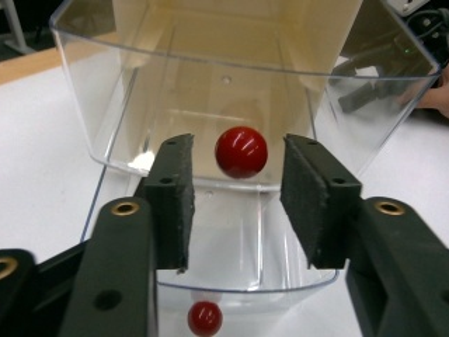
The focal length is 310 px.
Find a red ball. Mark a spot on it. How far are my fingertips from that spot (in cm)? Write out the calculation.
Where the fingertips would meet: at (231, 155), depth ≈ 10.8 cm
Red ball: at (204, 312), depth ≈ 14.8 cm
Forward = object depth - fingertip depth = 14.8 - 10.8 = 4.0 cm
Right of the fingertips ≈ -1.1 cm
Down from the fingertips ≈ 7.4 cm
Total distance = √(forward² + right² + down²) = √(4.0² + (-1.1)² + 7.4²) = 8.5 cm
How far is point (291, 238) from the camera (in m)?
0.233
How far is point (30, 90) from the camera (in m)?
0.341
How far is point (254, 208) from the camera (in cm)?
25.0
